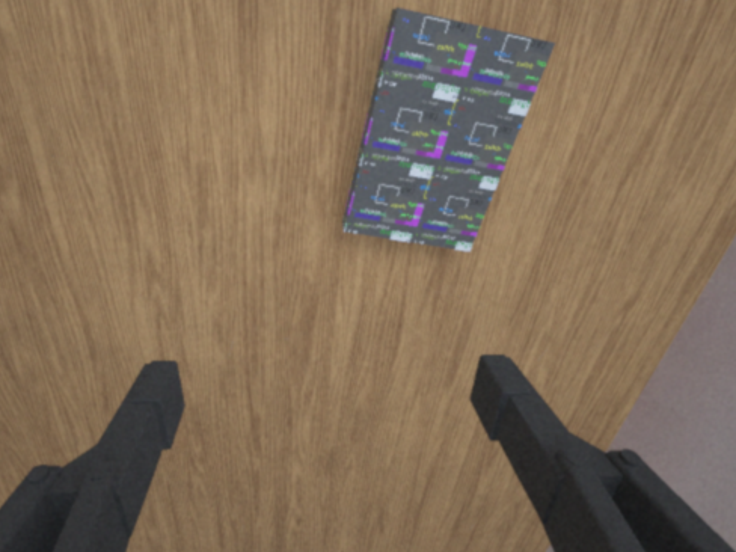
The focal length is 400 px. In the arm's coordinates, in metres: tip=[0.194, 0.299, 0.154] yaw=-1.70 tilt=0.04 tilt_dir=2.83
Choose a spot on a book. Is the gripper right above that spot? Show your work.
Book: pixel (441, 128)
Going straight down, the gripper lands at: (314, 184)
Error right in the image ≈ 0.098 m
Error up in the image ≈ 0.051 m
Image right, in the arm's axes = (cos(yaw), sin(yaw)) = (cos(-1.70), sin(-1.70)) = (-0.129, -0.992)
Image up, in the arm's axes = (-sin(yaw), cos(yaw)) = (0.992, -0.129)
Move = error right × image right + error up × image up = 0.098 × (-0.129, -0.992) + 0.051 × (0.992, -0.129) = (0.038, -0.104) m
New position = tip + move = (0.194, 0.299) + (0.038, -0.104) = (0.232, 0.195) m
Distance to move = √(0.038² + (-0.104)²) = 0.111 m
Lined up (within 0.02 m)? 0.111 ≥ 0.02, so no
